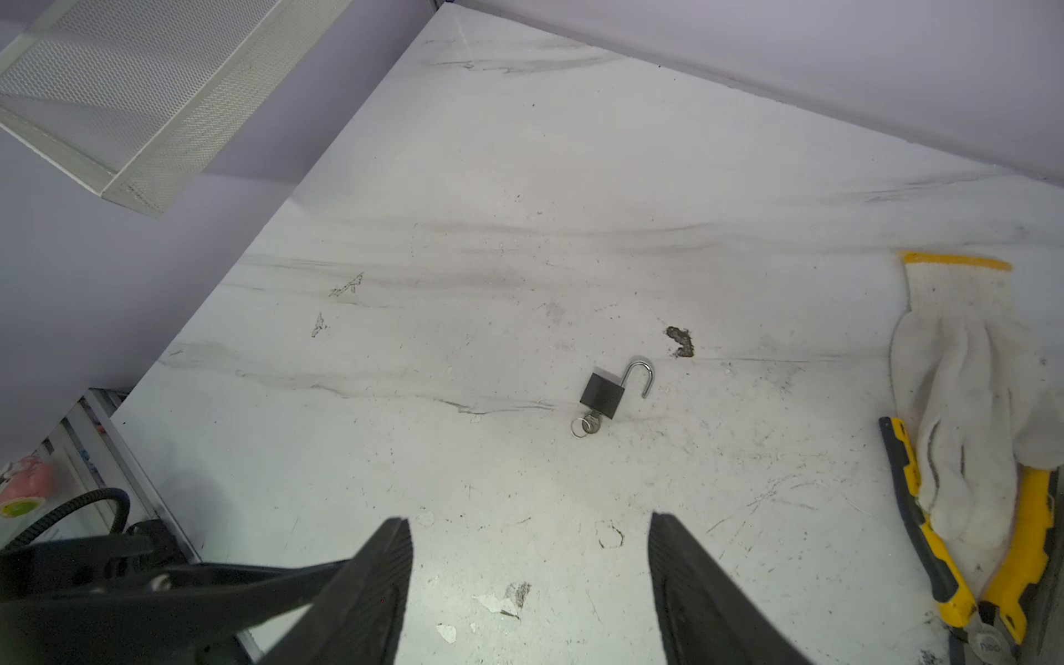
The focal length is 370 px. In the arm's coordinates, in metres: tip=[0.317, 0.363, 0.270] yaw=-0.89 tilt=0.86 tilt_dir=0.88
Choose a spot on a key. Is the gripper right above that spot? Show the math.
Key: pixel (588, 425)
Where the gripper would land: (588, 495)
Error right in the picture ~ 0.004 m
Error up in the picture ~ 0.054 m
Picture right, in the arm's axes = (cos(yaw), sin(yaw)) = (cos(-0.89), sin(-0.89)) = (0.629, -0.777)
Picture up, in the arm's axes = (-sin(yaw), cos(yaw)) = (0.777, 0.629)
Move = error right * picture right + error up * picture up = 0.004 * (0.629, -0.777) + 0.054 * (0.777, 0.629) = (0.044, 0.031) m
Target = tip + move = (0.317, 0.363) + (0.044, 0.031) = (0.361, 0.394) m
Length of the move = sqrt(0.044**2 + 0.031**2) = 0.054 m
Lined up (within 0.02 m)? 0.054 >= 0.02, so no
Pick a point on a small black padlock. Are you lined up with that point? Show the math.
Small black padlock: pixel (602, 394)
Where the gripper would land: (588, 495)
Error right in the picture ~ 0.018 m
Error up in the picture ~ 0.078 m
Picture right, in the arm's axes = (cos(yaw), sin(yaw)) = (cos(-0.89), sin(-0.89)) = (0.629, -0.777)
Picture up, in the arm's axes = (-sin(yaw), cos(yaw)) = (0.777, 0.629)
Move = error right * picture right + error up * picture up = 0.018 * (0.629, -0.777) + 0.078 * (0.777, 0.629) = (0.072, 0.035) m
Target = tip + move = (0.317, 0.363) + (0.072, 0.035) = (0.389, 0.398) m
Length of the move = sqrt(0.072**2 + 0.035**2) = 0.080 m
Lined up (within 0.02 m)? 0.080 >= 0.02, so no
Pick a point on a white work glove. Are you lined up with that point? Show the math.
White work glove: pixel (967, 403)
Where the gripper would land: (588, 495)
Error right in the picture ~ 0.280 m
Error up in the picture ~ 0.058 m
Picture right, in the arm's axes = (cos(yaw), sin(yaw)) = (cos(-0.89), sin(-0.89)) = (0.629, -0.777)
Picture up, in the arm's axes = (-sin(yaw), cos(yaw)) = (0.777, 0.629)
Move = error right * picture right + error up * picture up = 0.280 * (0.629, -0.777) + 0.058 * (0.777, 0.629) = (0.221, -0.181) m
Target = tip + move = (0.317, 0.363) + (0.221, -0.181) = (0.538, 0.182) m
Length of the move = sqrt(0.221**2 + (-0.181)**2) = 0.286 m
Lined up (within 0.02 m)? 0.286 >= 0.02, so no
